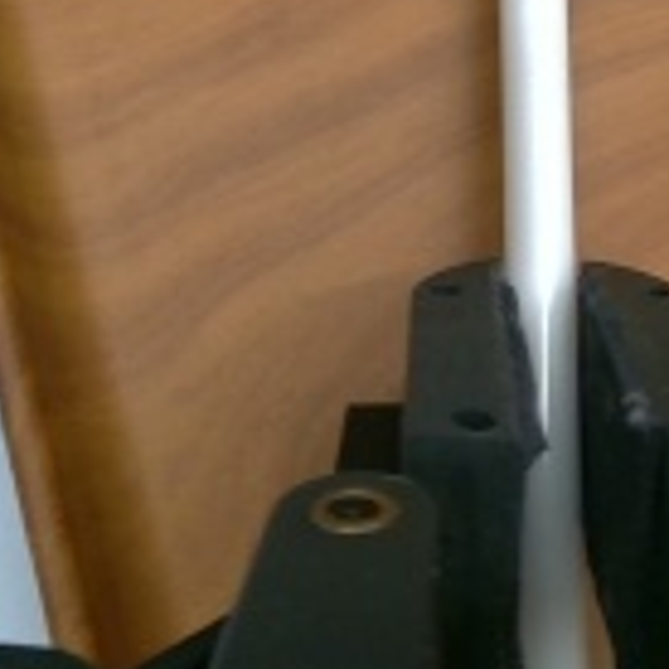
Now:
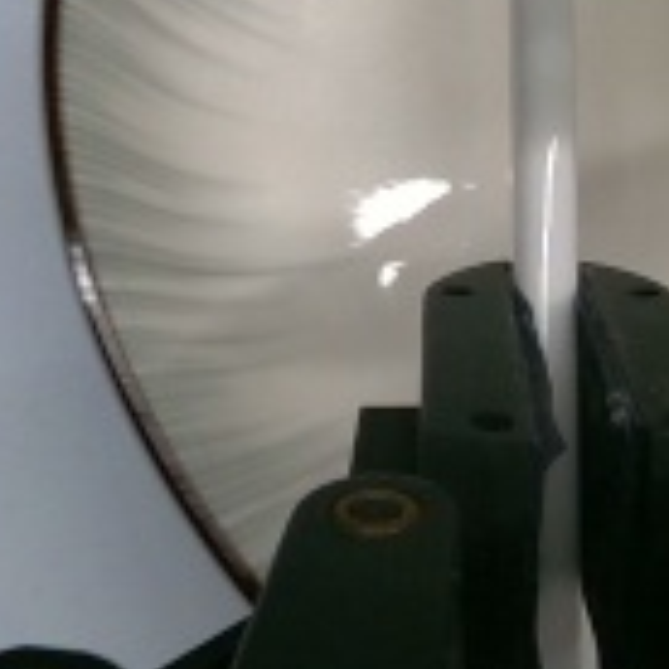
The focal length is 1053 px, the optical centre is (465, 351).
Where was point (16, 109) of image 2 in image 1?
out of view
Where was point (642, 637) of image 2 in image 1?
on the gripper
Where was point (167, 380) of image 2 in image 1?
out of view
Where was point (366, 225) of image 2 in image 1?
out of view
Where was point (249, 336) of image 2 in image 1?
out of view
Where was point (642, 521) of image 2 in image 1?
on the gripper
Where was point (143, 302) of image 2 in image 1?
out of view
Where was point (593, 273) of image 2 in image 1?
on the gripper
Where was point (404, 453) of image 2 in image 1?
on the gripper
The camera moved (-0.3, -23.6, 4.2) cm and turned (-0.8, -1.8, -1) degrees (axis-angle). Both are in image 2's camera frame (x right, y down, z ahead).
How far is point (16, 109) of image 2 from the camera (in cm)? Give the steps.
In image 1: out of view, so can't triangulate
Depth ≈ 12.9 cm
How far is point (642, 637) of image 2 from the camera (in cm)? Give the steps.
In image 1: it moves with the camera, so can't triangulate
Depth ≈ 8.1 cm
